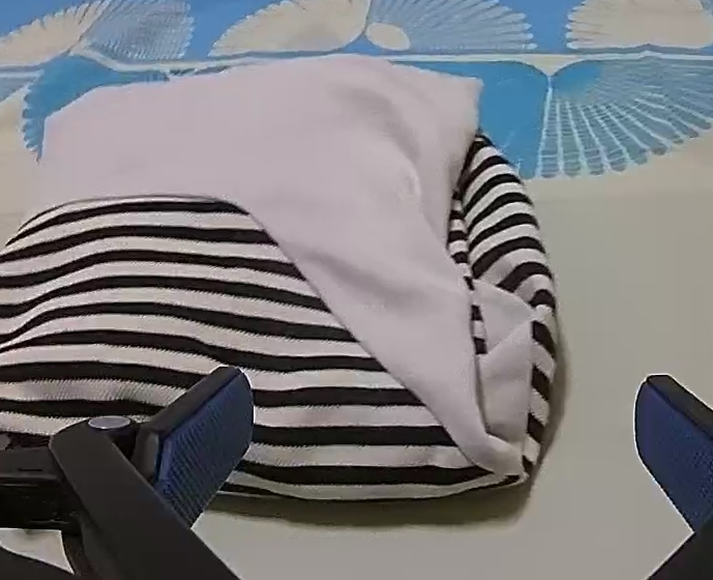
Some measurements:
**Question:** For my depth test, please say which of the point at <221, 228> and the point at <512, 360> is the farther object.
**Answer:** The point at <221, 228>

**Question:** The point at <559, 106> and the point at <372, 147>: distance? A rough figure will do.
**Answer:** 8 inches

**Question:** Please determine whether the point at <559, 106> is closer to the camera than the point at <541, 1>. (yes/no)
**Answer:** Yes

